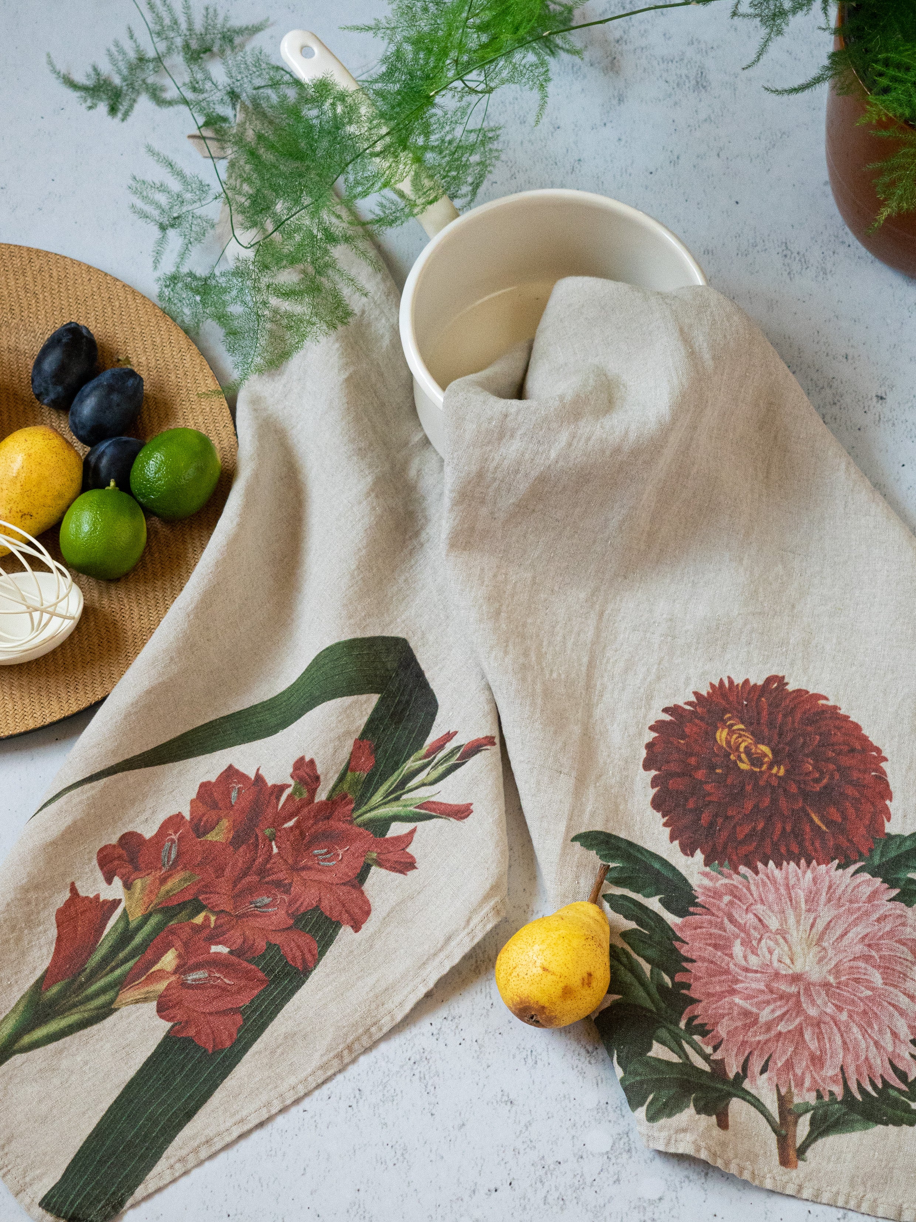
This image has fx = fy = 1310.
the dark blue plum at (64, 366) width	1.3 inches
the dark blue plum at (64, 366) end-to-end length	1.9 inches
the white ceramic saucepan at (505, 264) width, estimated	6.0 inches
